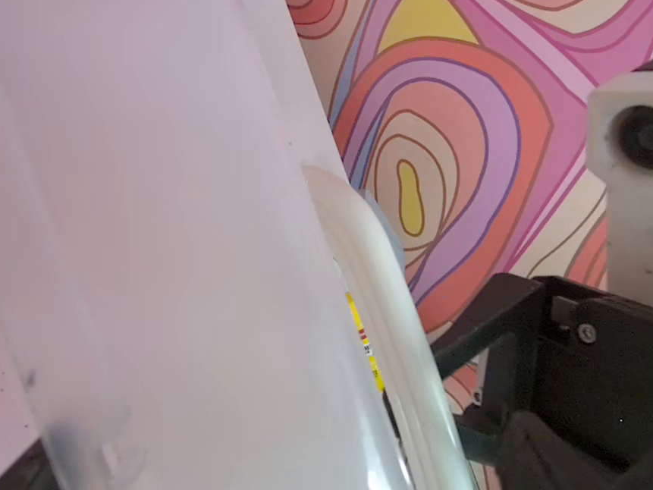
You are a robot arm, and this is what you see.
<question>Compute the depth of the spot at pixel (x=36, y=447) in camera coordinates. Round it. Spell it out.</question>
<answer>eight centimetres</answer>
<question>i need the depth for the spot at pixel (x=500, y=413)
Round it. Spell it out.</question>
<answer>twenty centimetres</answer>
<question>What is the depth value of the spot at pixel (x=553, y=32)? Round it. Spell it out.</question>
<answer>fifty-three centimetres</answer>
<question>i need the depth for the spot at pixel (x=563, y=179)
Round it. Spell it out.</question>
<answer>fifty-eight centimetres</answer>
<question>The spot at pixel (x=404, y=44) — depth? Round it. Spell it out.</question>
<answer>fifty-nine centimetres</answer>
<question>Find out if the spot at pixel (x=460, y=48) is farther than 40 centimetres from the camera</question>
<answer>yes</answer>
<question>From where this photo was taken, how far away is the spot at pixel (x=463, y=287)? Round it. Spell it out.</question>
<answer>sixty-eight centimetres</answer>
